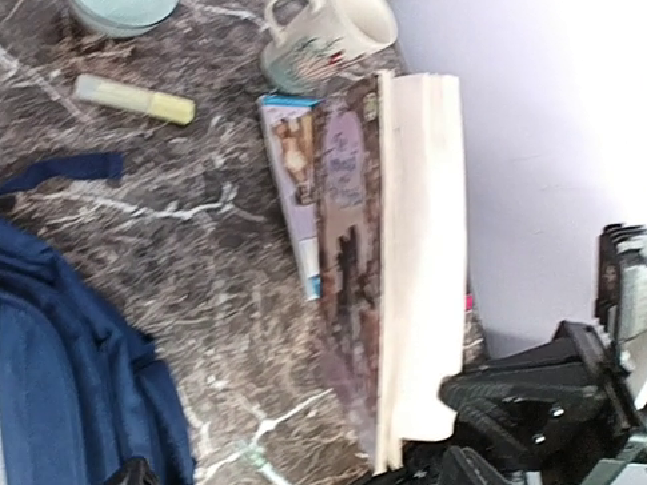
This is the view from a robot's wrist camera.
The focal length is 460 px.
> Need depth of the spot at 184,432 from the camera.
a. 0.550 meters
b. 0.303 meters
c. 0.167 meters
b. 0.303 meters
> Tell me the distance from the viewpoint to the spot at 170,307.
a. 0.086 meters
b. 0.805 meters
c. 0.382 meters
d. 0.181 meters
c. 0.382 meters
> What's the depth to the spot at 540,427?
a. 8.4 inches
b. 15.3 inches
a. 8.4 inches
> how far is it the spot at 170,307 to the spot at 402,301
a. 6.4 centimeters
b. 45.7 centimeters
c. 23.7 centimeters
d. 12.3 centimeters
c. 23.7 centimeters
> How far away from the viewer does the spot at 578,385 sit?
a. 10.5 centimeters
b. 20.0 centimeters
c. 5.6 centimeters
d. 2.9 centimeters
b. 20.0 centimeters
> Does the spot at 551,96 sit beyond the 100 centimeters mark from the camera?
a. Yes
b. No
b. No
